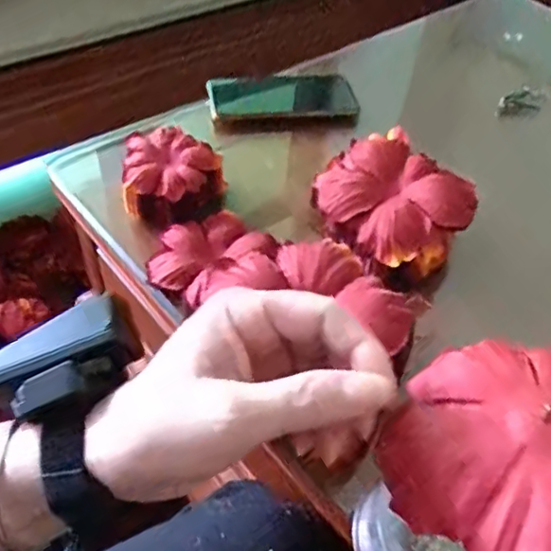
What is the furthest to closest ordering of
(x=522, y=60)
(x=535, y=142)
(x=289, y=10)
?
(x=289, y=10) > (x=522, y=60) > (x=535, y=142)

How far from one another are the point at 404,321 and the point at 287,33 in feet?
3.132

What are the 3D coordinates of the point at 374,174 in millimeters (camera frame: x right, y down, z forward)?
(80, -82, 471)

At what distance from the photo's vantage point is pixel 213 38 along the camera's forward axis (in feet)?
3.465

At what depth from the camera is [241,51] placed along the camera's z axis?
1.123m

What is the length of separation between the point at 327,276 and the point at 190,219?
0.161 metres

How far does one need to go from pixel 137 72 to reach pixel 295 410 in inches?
36.00

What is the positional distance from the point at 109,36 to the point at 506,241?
0.666m

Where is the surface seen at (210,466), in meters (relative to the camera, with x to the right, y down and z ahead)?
(-0.025, 0.073, 0.221)

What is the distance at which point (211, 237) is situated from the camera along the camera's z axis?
18.83 inches

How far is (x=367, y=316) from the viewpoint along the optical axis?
367mm

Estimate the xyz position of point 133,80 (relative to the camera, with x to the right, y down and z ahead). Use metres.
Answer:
(-0.249, -0.340, 1.014)

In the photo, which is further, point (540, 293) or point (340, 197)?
point (540, 293)

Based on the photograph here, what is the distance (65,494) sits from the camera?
23.1 centimetres

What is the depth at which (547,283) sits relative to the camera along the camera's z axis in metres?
0.773

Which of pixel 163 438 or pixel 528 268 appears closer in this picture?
pixel 163 438

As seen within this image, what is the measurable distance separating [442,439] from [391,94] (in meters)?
0.720

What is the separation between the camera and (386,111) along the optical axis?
877 millimetres

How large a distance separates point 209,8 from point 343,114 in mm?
513

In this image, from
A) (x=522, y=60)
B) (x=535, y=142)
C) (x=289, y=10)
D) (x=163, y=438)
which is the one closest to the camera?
(x=163, y=438)

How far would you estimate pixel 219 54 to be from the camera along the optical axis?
109.2 centimetres

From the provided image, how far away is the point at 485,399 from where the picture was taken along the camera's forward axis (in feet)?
0.788

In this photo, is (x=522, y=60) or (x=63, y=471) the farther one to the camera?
(x=522, y=60)
